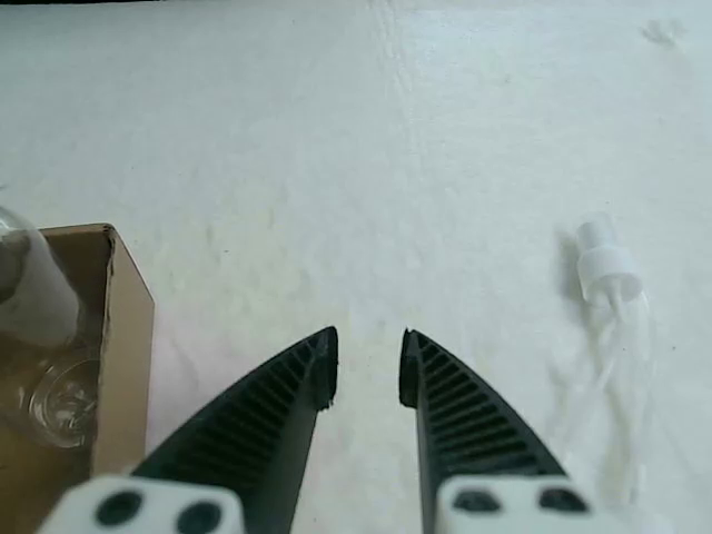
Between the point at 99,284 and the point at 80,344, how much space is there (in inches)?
1.33

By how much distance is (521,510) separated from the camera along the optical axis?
0.234 ft

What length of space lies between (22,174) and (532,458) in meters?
0.276

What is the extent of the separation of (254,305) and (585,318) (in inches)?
5.79

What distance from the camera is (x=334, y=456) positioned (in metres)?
0.185

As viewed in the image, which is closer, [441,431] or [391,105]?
[441,431]

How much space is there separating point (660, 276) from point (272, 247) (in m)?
0.185

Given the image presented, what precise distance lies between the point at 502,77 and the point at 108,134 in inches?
9.36

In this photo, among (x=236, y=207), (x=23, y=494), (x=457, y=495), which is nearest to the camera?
(x=457, y=495)

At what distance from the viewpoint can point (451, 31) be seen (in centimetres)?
34.8

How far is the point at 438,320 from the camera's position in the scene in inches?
8.65

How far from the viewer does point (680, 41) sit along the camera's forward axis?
1.180ft

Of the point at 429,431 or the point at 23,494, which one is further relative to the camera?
the point at 23,494

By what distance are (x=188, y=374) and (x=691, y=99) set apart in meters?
0.339

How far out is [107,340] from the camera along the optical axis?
0.149 metres

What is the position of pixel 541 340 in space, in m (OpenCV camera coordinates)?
(0.075, 0.032, 0.217)

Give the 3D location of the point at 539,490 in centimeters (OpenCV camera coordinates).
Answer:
(2.6, 3.3, 7.6)

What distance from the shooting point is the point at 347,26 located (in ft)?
1.133

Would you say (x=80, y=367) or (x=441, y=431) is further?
(x=80, y=367)

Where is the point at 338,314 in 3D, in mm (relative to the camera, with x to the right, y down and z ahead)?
(-12, 20, 219)

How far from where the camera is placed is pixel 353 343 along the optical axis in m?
0.211

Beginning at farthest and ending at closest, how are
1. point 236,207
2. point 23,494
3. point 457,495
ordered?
point 236,207
point 23,494
point 457,495

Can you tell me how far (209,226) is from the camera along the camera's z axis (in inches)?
9.55
